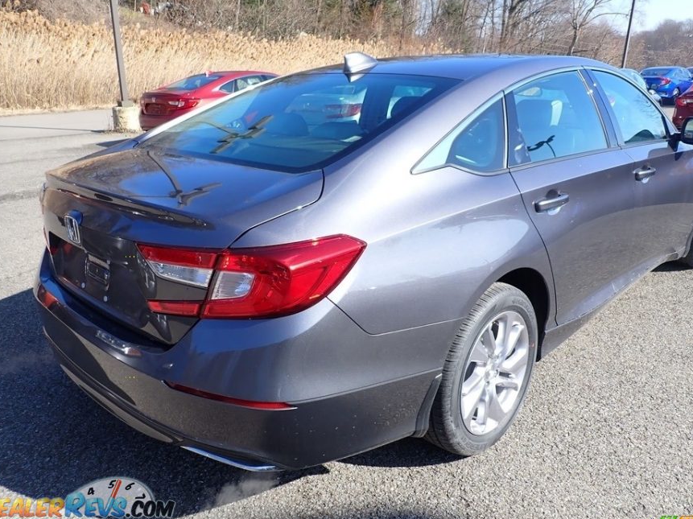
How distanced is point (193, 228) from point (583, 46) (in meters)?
41.1

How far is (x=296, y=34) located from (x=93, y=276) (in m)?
34.8

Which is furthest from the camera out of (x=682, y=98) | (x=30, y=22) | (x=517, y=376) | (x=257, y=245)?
(x=30, y=22)

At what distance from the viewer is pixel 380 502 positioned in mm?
2266

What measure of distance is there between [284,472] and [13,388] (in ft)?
4.94

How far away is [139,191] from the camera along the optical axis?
6.89 ft

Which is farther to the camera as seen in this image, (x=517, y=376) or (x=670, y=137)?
(x=670, y=137)

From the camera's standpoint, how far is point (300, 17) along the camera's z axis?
119 feet

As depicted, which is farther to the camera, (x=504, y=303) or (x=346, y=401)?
(x=504, y=303)

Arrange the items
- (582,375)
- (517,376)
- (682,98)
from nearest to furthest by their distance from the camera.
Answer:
(517,376) → (582,375) → (682,98)

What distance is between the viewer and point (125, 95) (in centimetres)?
1350

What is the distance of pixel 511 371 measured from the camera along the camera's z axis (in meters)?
2.60

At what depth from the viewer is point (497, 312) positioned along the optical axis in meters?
2.36

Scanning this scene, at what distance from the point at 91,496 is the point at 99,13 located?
35.3 m

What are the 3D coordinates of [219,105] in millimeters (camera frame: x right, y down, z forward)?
(-698, -844, 3268)

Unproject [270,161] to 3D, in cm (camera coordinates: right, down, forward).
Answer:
(-30, -38, 230)

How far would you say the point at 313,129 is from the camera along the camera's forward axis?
2586 mm

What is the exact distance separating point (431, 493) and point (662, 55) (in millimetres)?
58731

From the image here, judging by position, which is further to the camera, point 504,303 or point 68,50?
point 68,50

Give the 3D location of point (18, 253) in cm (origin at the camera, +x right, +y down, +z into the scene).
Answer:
(-269, -5, 489)

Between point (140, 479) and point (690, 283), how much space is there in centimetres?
413

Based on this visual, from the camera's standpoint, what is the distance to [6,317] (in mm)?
3726

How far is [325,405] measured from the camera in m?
1.88
